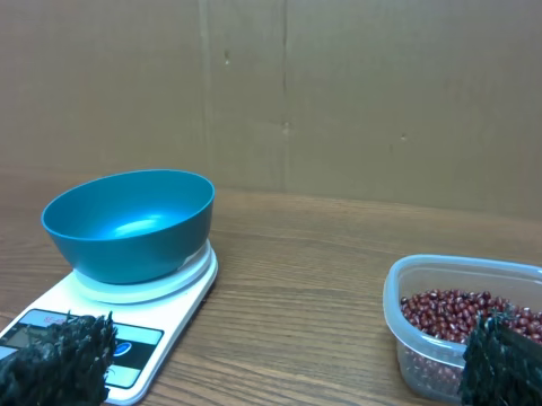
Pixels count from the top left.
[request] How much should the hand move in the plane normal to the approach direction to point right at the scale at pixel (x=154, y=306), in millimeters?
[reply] The gripper should go 132mm left and 162mm down.
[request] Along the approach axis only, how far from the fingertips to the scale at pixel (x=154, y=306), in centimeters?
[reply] 20cm from the fingertips.
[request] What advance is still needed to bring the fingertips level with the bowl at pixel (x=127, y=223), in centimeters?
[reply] I'd say 32cm.
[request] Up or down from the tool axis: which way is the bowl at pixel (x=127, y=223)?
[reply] Go down.
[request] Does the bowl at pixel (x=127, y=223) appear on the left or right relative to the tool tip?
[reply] My answer: left.
